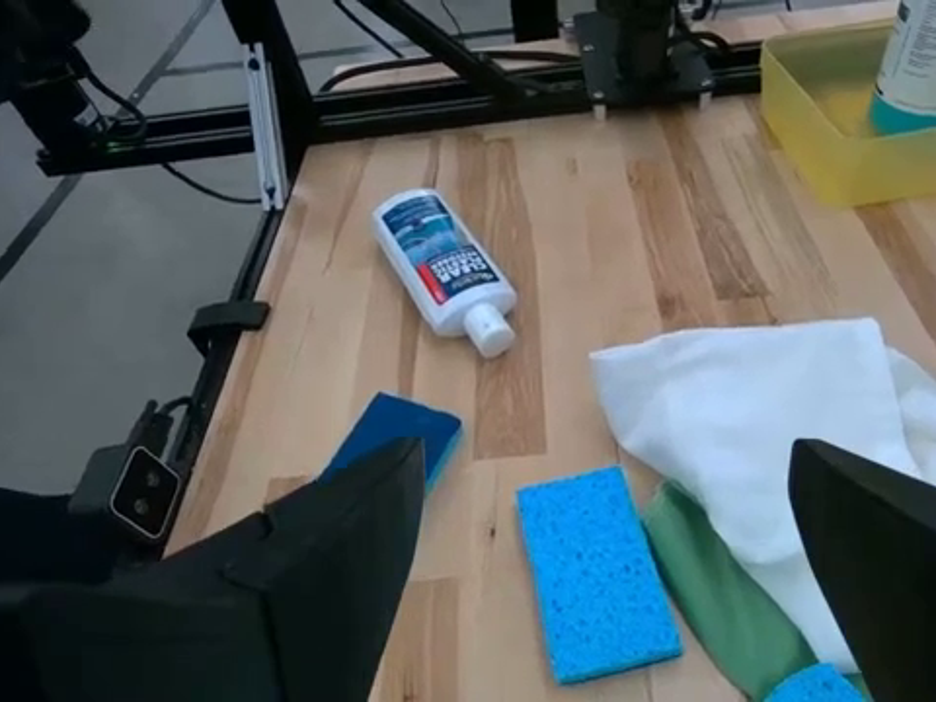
Someone behind the camera is looking at the bottle at pixel (461, 291). Which way should they turn their head to see the light-blue sponge at pixel (609, 624), left or right?
A. right
B. left
Answer: A. right
After mirroring the image left-to-right, is the green cloth at pixel (751, 640) on the right or left side?
A. left
B. right
Answer: A. left
Counting the light-blue sponge at pixel (609, 624) and the bottle at pixel (461, 291), how many lie further left in the image than the bottle at pixel (461, 291): one or none?
A. one
B. none
Answer: B. none
Is the right half of the image free of the part of the green cloth at pixel (751, 640)?
A. no
B. yes
Answer: A. no
If the arm drove the camera straight at either of the light-blue sponge at pixel (609, 624) or the bottle at pixel (461, 291) at the same speed, which would leave more time to stop before impact?
A. the light-blue sponge
B. the bottle
Answer: B. the bottle
Suppose a lens blur is added that grows stronger with distance from the camera. Which of the light-blue sponge at pixel (609, 624) or the bottle at pixel (461, 291) would be less blurred?
A. the light-blue sponge
B. the bottle
Answer: A. the light-blue sponge
